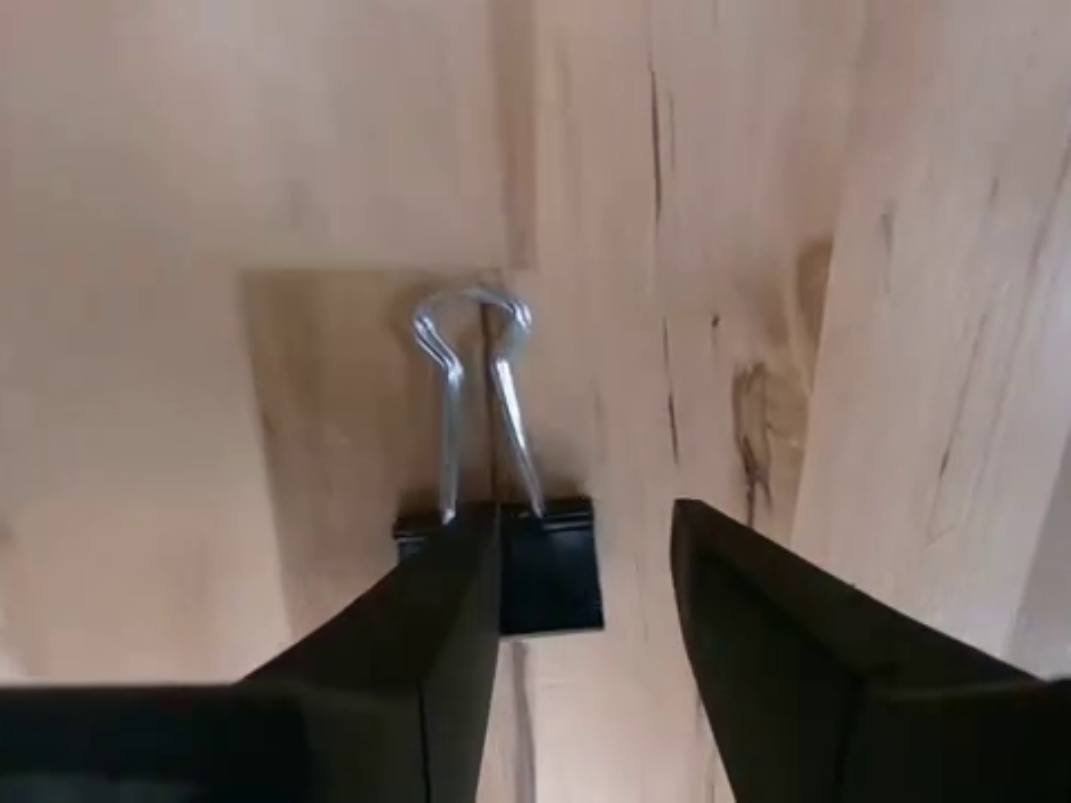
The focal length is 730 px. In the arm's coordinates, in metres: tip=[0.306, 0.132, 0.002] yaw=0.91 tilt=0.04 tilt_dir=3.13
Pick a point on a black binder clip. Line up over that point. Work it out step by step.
Black binder clip: pixel (550, 605)
Spot straight below the gripper: (595, 511)
Error right in the image ≈ -0.007 m
Error up in the image ≈ -0.016 m
Image right, in the arm's axes = (cos(yaw), sin(yaw)) = (cos(0.91), sin(0.91)) = (0.614, 0.790)
Image up, in the arm's axes = (-sin(yaw), cos(yaw)) = (-0.790, 0.614)
Move = error right × image right + error up × image up = -0.007 × (0.614, 0.790) + (-0.016) × (-0.790, 0.614) = (0.008, -0.015) m
Target = tip + move = (0.306, 0.132) + (0.008, -0.015) = (0.314, 0.117) m
Distance to move = √(0.008² + (-0.015)²) = 0.017 m
Lined up before moving (within 0.02 m)? 0.017 < 0.02, so yes
